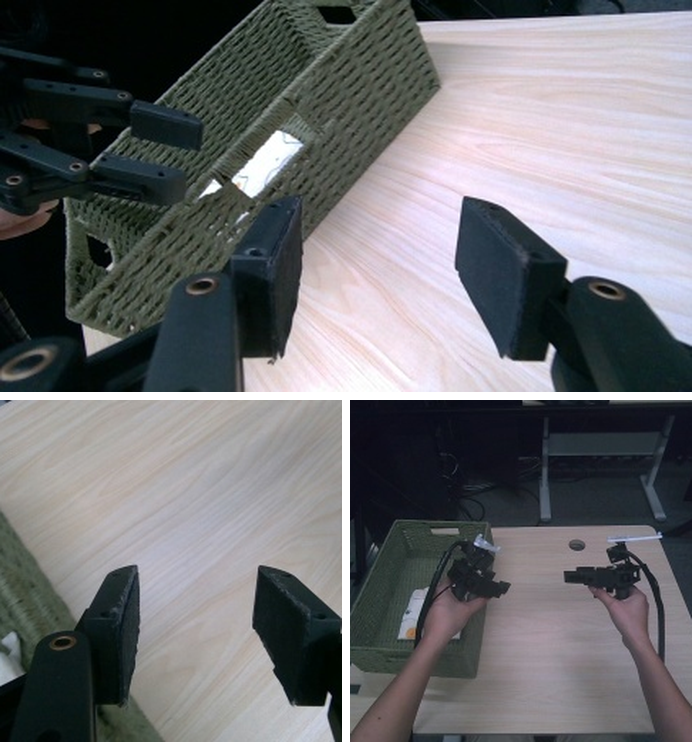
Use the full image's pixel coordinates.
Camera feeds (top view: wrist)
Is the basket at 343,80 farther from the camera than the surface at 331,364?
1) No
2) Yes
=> 2
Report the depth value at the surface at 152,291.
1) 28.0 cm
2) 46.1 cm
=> 1
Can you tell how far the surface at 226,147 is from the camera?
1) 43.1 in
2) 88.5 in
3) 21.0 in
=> 3
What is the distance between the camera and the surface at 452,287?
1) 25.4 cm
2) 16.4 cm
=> 1
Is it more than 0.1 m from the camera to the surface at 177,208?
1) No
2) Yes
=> 2
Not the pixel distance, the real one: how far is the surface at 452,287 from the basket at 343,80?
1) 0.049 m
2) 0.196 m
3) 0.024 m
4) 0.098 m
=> 2
